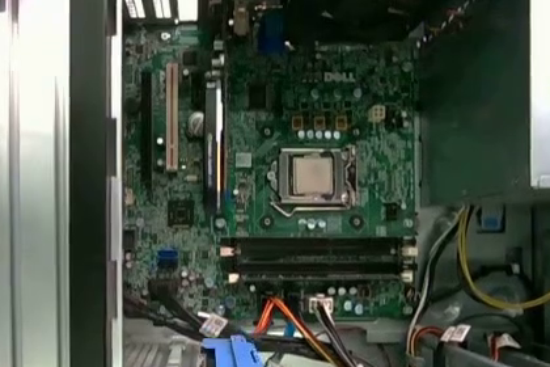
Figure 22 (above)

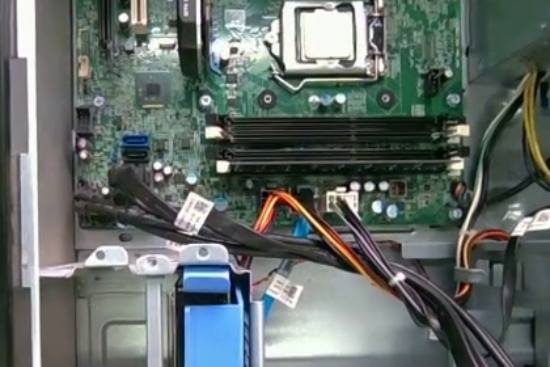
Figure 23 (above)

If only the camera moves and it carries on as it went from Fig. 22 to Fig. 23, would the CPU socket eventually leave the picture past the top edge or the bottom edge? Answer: the top edge
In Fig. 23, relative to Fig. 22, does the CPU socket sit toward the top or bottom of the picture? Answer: top
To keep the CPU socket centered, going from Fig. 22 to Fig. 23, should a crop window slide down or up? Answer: up
